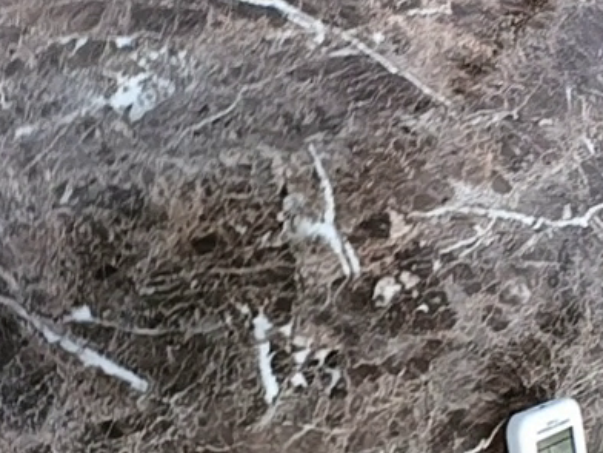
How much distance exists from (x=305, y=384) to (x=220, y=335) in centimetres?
4.4

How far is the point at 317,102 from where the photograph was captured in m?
0.284

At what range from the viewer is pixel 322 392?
231 mm

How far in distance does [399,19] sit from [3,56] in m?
0.245

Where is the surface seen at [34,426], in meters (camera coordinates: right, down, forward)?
(-0.107, 0.082, 0.185)

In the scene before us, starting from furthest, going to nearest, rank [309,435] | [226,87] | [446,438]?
[226,87] → [446,438] → [309,435]

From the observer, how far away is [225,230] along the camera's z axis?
242mm

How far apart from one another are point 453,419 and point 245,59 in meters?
0.218

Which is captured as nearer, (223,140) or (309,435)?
(309,435)

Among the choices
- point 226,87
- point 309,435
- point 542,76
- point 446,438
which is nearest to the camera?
point 309,435

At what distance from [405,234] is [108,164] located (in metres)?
0.153

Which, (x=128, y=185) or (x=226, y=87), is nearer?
(x=128, y=185)

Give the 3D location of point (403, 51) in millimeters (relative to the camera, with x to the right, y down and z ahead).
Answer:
(67, -110, 321)

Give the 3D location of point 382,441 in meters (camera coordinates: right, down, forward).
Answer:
(0.040, 0.100, 0.232)

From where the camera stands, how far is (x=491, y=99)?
0.334 metres

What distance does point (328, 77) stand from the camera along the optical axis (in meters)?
0.293

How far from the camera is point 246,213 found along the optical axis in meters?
0.248

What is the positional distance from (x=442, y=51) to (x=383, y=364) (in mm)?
209

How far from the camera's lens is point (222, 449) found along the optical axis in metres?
0.208

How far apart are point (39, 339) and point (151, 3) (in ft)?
0.629

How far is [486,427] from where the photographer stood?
0.830 feet

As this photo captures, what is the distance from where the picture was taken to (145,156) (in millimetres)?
241

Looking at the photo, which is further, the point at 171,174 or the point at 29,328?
the point at 171,174
